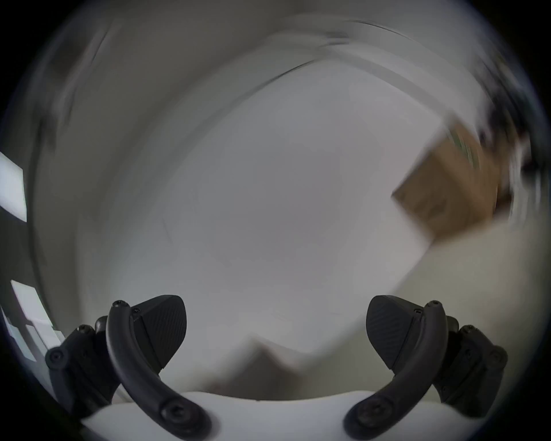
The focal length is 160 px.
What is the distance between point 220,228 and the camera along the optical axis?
1444 millimetres

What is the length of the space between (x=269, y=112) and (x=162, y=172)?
1.643 metres

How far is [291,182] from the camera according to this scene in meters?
1.328

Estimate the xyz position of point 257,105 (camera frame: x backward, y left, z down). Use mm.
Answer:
(-1712, 232, -1450)

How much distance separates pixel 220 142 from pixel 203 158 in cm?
28.3

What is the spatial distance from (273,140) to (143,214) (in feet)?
6.863

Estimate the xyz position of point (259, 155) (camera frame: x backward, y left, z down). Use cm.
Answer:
(-150.6, 16.1, -64.2)

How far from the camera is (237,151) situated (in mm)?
1603

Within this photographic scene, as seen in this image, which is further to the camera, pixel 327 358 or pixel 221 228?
pixel 221 228

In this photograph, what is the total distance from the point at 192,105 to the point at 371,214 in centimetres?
237.2

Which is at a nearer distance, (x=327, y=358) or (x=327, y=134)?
(x=327, y=358)

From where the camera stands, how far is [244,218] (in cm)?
138.5

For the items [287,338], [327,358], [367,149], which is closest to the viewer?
[327,358]

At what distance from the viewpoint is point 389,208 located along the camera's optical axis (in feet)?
3.368

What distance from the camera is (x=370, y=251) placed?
1003 millimetres

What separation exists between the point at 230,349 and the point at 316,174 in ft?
5.575

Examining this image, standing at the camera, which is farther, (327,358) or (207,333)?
(207,333)

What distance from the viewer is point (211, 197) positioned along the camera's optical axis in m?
1.566

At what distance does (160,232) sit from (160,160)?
96.2cm

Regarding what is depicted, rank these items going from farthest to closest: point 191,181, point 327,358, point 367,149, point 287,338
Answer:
point 191,181 → point 367,149 → point 287,338 → point 327,358

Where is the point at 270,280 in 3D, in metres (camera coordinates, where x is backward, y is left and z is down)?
(-1.183, 0.038, 0.452)

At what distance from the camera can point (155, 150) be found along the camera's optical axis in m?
1.686

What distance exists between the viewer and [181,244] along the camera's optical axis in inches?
61.74
